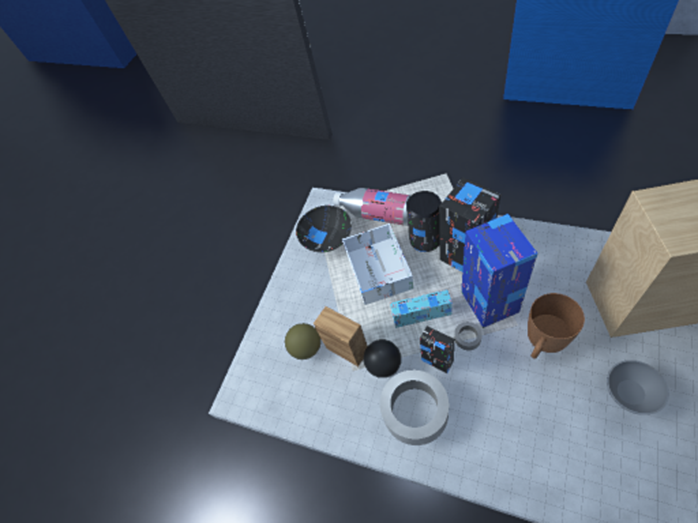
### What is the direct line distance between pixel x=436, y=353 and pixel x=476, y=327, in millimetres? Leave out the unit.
114

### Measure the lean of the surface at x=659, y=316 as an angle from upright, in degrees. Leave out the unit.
0

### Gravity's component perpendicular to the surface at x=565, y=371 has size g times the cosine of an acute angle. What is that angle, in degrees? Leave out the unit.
0

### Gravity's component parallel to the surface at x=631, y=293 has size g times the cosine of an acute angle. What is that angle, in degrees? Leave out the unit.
0

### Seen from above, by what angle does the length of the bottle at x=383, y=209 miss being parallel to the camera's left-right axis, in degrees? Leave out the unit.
19

